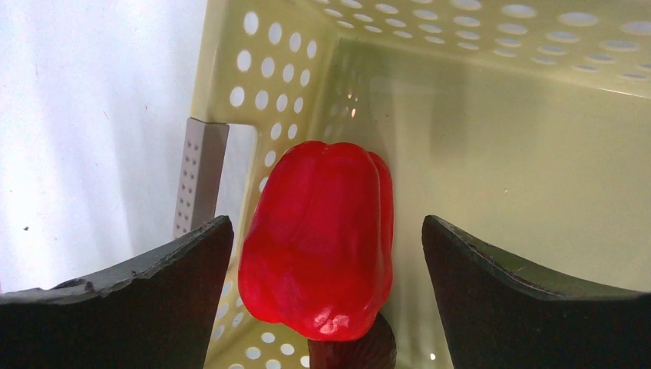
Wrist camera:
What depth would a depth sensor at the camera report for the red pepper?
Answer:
0.137 m
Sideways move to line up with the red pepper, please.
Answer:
Left 0.003 m
